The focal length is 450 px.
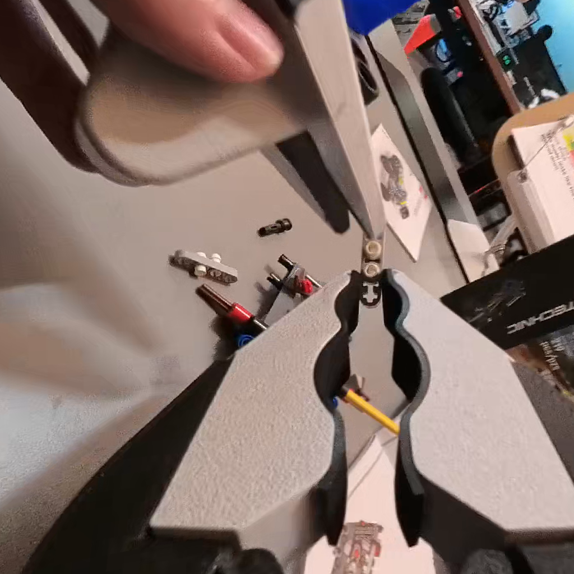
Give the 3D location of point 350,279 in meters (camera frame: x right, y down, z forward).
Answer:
(0.018, -0.002, 0.123)

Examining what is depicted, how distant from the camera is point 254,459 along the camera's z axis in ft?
0.242

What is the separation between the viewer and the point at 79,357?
0.163m

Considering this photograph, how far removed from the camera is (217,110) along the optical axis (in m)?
0.105

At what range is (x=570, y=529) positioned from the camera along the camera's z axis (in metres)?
0.055

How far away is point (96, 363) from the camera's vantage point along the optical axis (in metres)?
0.166

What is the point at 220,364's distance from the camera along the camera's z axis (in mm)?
97

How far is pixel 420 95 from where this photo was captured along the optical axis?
705mm

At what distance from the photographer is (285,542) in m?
0.068

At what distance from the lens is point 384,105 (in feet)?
1.742
